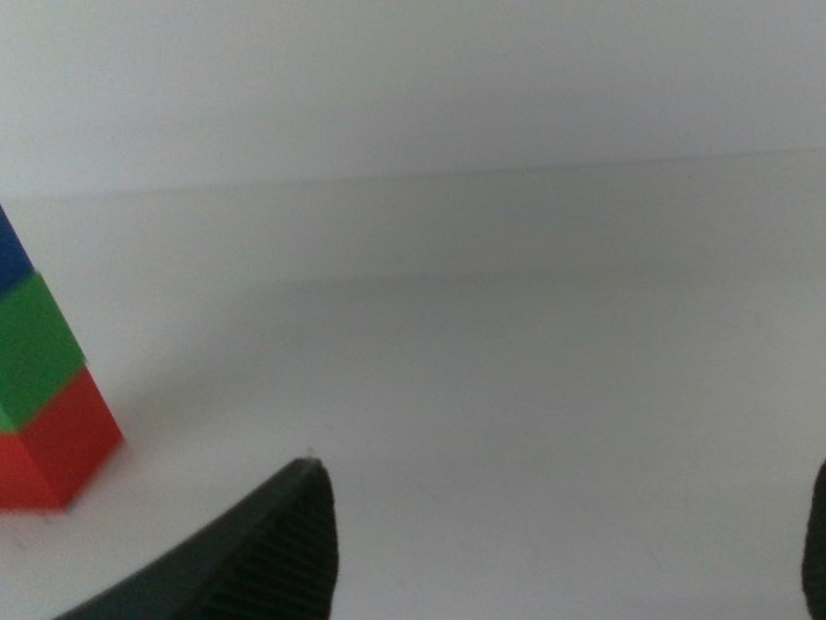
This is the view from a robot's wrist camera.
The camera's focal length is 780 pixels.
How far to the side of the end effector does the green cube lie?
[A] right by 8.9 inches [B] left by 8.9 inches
[B]
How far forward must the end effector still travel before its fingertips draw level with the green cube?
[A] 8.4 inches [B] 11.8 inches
[A]
